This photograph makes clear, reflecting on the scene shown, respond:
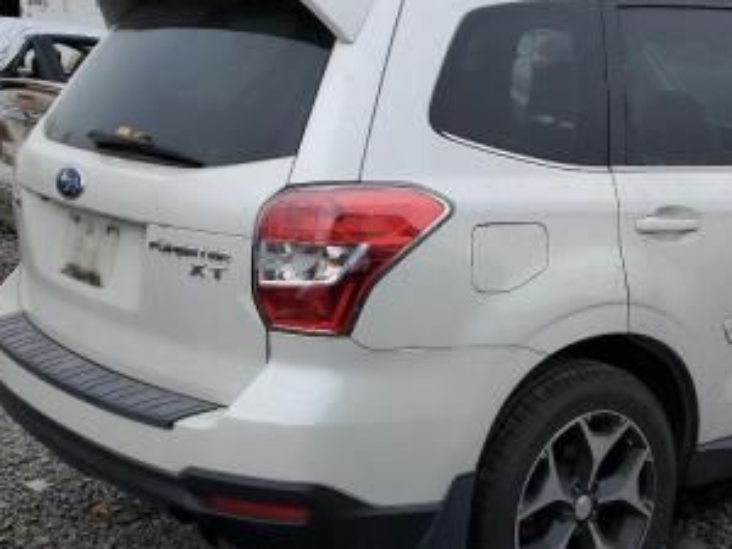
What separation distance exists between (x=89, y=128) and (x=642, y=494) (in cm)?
181

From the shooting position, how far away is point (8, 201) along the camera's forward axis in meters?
7.68

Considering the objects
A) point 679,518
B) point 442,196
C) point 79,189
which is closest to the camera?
point 442,196

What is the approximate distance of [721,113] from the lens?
3.41 metres

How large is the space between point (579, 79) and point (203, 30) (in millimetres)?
992

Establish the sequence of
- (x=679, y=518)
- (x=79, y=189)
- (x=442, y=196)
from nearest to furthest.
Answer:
(x=442, y=196) → (x=79, y=189) → (x=679, y=518)

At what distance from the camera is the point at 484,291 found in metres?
2.76

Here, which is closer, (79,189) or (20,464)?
(79,189)

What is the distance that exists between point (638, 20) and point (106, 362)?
171cm

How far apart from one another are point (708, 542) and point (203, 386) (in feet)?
6.07

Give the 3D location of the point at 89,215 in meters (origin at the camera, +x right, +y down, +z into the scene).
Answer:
(-0.71, -0.15, 3.22)

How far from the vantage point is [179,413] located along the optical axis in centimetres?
283

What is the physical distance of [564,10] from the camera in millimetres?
3159

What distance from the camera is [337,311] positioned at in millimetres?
2630

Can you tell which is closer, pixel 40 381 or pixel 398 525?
pixel 398 525

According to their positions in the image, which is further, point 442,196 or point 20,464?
point 20,464

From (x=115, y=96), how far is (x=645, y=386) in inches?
64.6

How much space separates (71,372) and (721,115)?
1.93 metres

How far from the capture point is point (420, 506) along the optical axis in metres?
2.76

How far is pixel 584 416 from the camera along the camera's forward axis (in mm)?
2995

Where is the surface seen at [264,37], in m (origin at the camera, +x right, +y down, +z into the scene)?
(-0.25, -0.59, 3.01)

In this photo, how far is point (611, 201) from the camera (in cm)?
302

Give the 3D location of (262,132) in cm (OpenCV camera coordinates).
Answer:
(-24, -33, 285)
